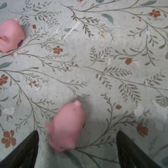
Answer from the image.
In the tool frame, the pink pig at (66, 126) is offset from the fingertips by 1cm to the left, 1cm up and 0cm forward.
